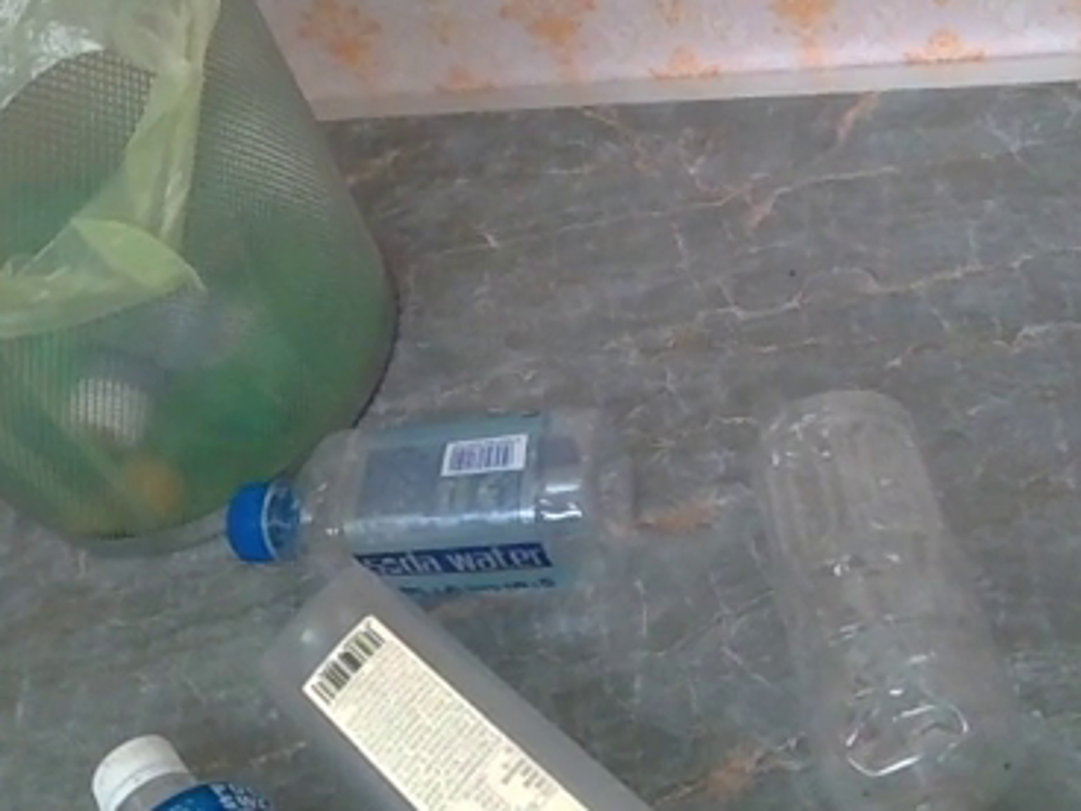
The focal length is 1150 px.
**Question:** Which edge of the image, left or right, should be trimmed inward to remove the blue cap located at (262, 512) while keeping the blue-labelled bottle located at (450, 503)?
A: left
B: right
**Answer:** A: left

**Question:** Measuring x from the photo's centre, increasing to the left, is the blue cap located at (262, 512)'s horizontal error positive or negative?
A: negative
B: positive
**Answer:** B: positive

